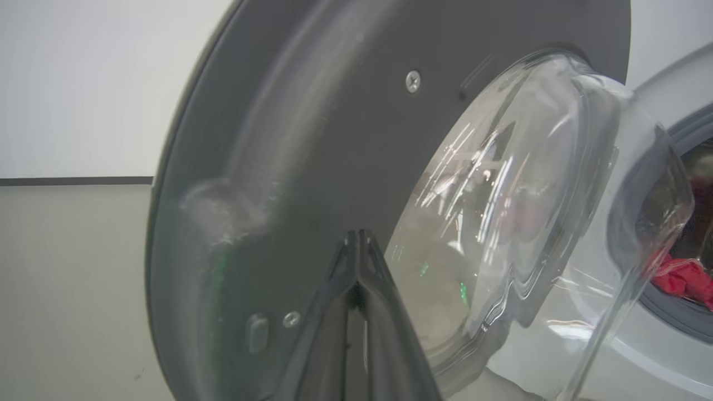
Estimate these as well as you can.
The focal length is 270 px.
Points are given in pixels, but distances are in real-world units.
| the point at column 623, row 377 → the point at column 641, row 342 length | 2.8 inches |
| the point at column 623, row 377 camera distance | 16.8 inches |
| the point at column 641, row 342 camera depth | 16.1 inches |
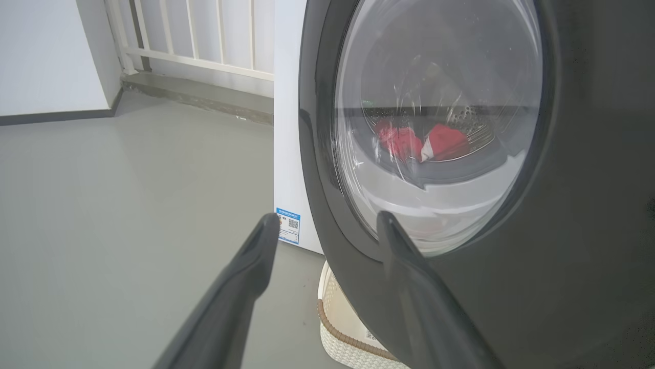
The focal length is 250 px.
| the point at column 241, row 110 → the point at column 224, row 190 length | 24.3 inches |
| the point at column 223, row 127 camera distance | 52.7 inches |
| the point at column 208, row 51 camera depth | 52.5 inches |
